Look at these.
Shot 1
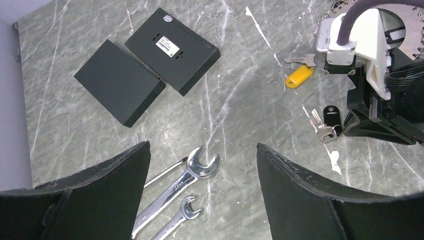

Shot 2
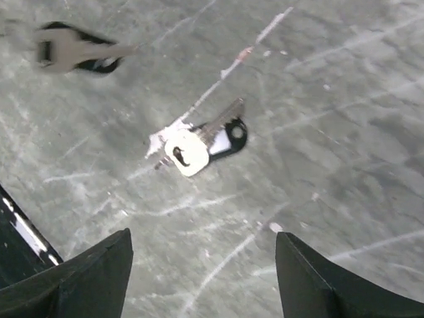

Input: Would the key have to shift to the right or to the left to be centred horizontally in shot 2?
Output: right
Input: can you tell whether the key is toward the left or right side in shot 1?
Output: right
